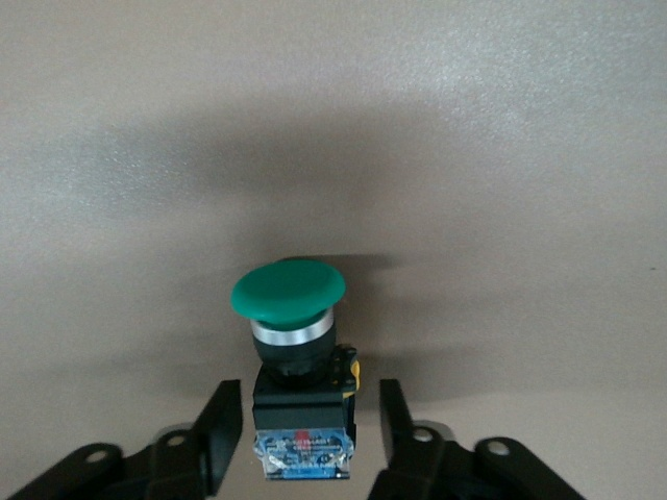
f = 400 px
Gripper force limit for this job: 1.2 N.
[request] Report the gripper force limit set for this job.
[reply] The gripper force limit is 1.2 N.
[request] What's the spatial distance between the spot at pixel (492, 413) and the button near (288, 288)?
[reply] roughly 10.7 centimeters
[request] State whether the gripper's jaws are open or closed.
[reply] Open
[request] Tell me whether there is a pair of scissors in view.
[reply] No, there are no scissors in view.
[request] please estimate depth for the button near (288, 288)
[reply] roughly 14.2 centimeters
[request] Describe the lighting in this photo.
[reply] The lighting is dim and uneven, with soft shadows on the surface and a brighter patch at the upper right.
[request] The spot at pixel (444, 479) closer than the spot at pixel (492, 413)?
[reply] yes
